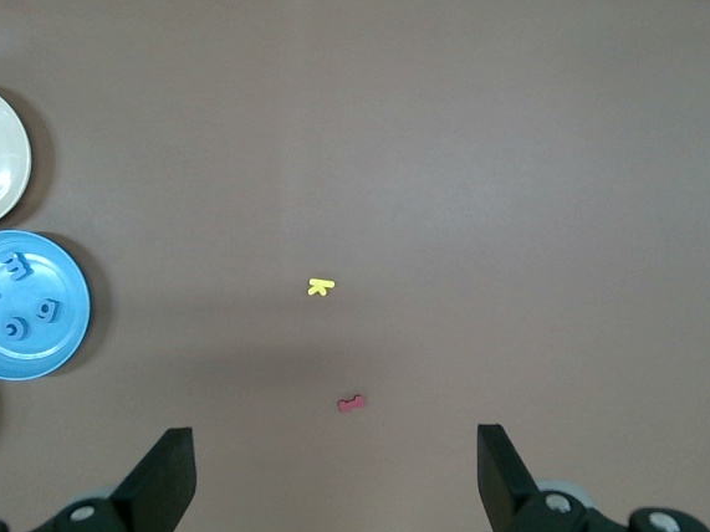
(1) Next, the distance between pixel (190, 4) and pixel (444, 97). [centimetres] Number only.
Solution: 35.8
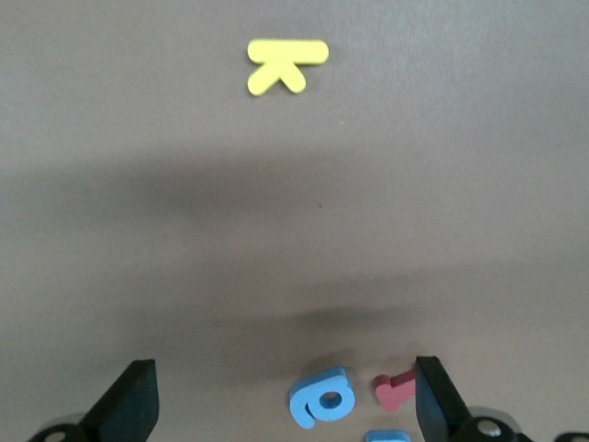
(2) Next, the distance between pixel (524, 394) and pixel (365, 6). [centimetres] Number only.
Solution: 20.7
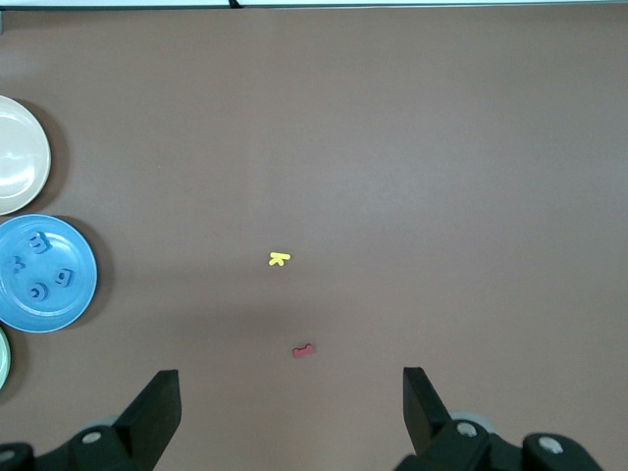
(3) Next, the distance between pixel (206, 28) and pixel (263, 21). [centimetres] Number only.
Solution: 9.6
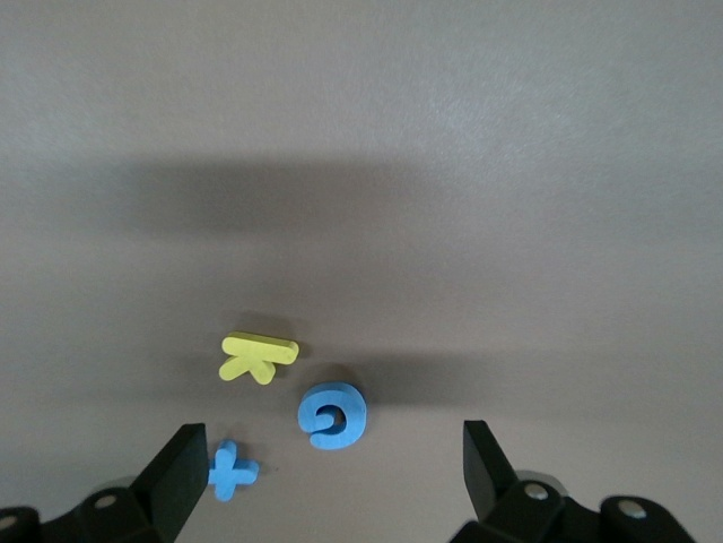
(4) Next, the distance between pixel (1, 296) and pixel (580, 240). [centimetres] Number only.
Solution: 26.1
